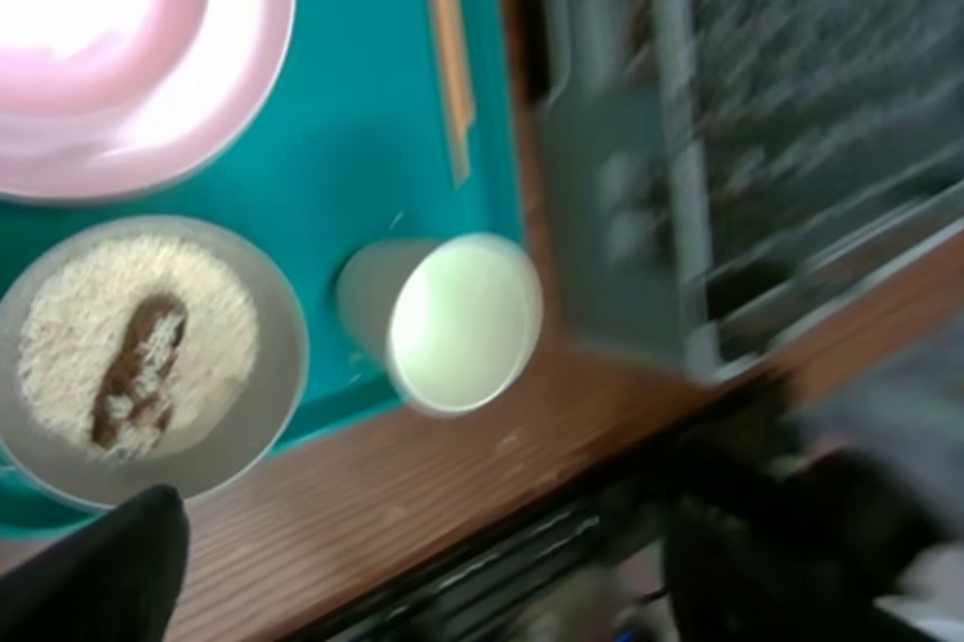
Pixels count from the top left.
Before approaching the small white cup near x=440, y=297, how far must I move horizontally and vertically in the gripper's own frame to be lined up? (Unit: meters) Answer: Aligning the claw with the small white cup near x=440, y=297 in the gripper's frame takes 0.005m to the right and 0.048m down.
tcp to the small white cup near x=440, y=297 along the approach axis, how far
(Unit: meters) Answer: 0.174m in the pointing direction.
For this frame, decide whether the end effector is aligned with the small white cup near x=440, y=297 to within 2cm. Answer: No
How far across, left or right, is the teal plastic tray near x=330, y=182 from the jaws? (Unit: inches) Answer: 2.0in to the left to line up with the teal plastic tray near x=330, y=182.
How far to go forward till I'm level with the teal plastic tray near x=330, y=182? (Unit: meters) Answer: Estimated 0.240m.
